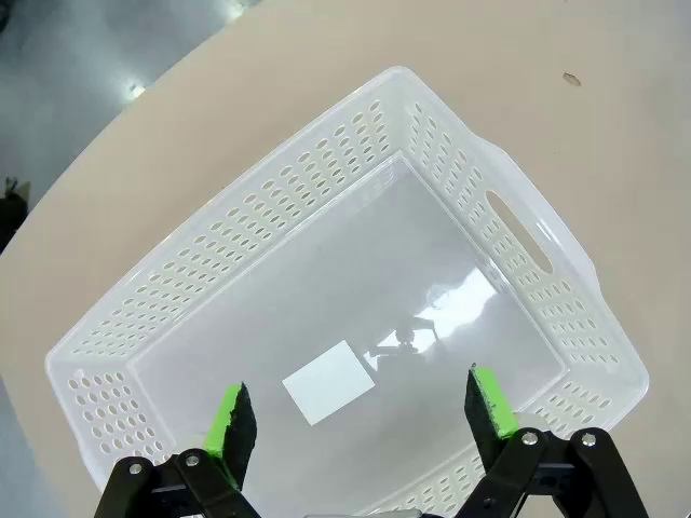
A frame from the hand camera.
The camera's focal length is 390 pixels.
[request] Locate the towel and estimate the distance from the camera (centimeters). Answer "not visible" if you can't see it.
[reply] not visible
